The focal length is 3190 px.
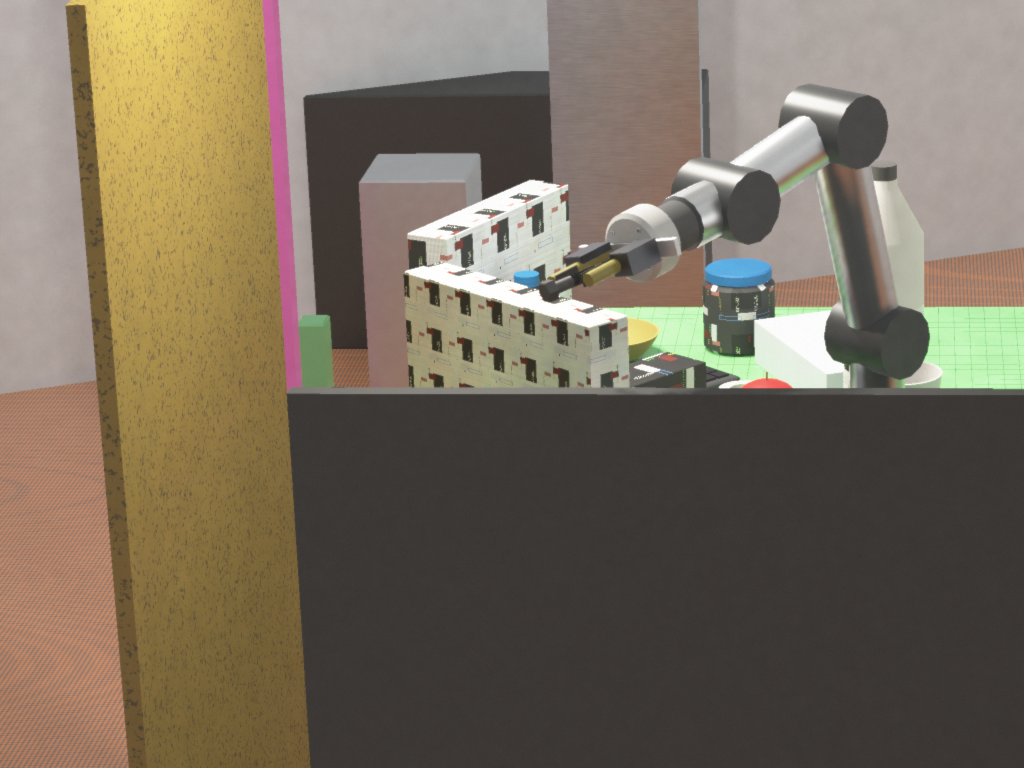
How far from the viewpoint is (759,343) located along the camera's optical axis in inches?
149.06

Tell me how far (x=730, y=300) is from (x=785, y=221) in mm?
3298

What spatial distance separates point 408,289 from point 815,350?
503mm

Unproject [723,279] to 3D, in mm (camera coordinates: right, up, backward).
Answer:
(252, 125, -3806)

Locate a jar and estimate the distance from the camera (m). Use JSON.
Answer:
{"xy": [736, 304], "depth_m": 3.807}

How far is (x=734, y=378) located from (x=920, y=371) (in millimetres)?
319

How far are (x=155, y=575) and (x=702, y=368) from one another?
0.65 meters

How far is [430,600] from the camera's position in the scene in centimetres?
312.0

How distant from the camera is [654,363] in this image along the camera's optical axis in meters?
3.58

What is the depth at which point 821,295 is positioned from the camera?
7.00 metres

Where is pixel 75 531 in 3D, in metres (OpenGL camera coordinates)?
(-0.790, -0.267, -5.776)

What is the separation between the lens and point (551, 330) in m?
3.31

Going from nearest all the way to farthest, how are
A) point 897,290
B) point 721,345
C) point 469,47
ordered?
point 897,290 < point 721,345 < point 469,47

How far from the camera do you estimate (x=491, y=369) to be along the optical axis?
3.40 m

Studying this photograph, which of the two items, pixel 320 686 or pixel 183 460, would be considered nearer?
pixel 320 686

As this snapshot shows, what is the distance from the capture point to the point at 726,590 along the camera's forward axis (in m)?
3.08

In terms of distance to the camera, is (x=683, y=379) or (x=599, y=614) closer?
(x=599, y=614)

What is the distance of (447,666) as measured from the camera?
3.14 metres
